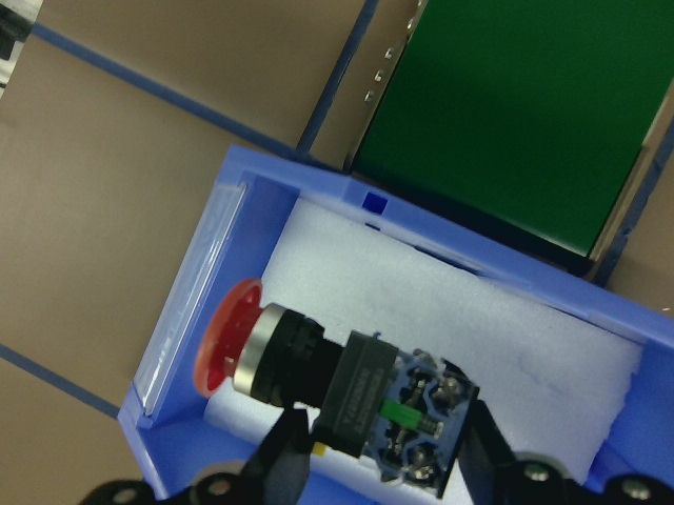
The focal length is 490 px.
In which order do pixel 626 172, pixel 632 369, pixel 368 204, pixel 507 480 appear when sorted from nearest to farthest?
pixel 507 480
pixel 368 204
pixel 626 172
pixel 632 369

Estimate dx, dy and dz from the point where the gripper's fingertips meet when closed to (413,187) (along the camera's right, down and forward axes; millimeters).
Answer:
(33, -99, 142)

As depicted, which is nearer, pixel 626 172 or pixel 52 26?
pixel 626 172

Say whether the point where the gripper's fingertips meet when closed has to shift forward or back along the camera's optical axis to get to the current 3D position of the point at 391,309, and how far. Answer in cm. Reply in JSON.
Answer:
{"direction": "forward", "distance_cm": 18.3}

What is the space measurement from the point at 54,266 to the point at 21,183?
7.3 centimetres

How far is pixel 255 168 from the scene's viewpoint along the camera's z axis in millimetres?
301

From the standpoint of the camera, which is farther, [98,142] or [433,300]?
[98,142]

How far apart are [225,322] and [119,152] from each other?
29.2 centimetres

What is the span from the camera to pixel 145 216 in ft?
1.258

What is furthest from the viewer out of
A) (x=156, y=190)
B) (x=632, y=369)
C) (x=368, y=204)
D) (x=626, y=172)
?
(x=156, y=190)

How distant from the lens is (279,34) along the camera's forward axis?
37.6 cm

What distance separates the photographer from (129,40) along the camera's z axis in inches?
15.15

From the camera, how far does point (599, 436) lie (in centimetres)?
33.1

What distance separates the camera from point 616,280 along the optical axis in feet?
1.181

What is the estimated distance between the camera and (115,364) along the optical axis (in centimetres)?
38.6

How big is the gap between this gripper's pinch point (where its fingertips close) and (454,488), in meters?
0.216

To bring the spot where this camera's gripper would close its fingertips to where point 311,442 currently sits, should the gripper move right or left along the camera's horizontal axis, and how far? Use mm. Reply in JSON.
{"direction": "left", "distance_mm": 21}

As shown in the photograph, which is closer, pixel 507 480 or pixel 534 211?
pixel 507 480

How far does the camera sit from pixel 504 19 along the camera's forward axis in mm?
292

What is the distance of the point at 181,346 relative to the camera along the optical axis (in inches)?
12.43

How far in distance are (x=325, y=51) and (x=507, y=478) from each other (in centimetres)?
33.8

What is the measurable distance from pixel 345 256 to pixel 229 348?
20.3cm

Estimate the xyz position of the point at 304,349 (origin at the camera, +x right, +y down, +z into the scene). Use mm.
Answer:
(-11, 29, 147)

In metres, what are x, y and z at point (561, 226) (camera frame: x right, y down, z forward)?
(0.132, -0.017, 0.292)

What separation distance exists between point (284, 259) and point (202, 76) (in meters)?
0.161

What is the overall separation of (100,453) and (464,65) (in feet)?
1.285

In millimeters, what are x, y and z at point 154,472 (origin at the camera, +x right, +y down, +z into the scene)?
(-109, 129, 287)
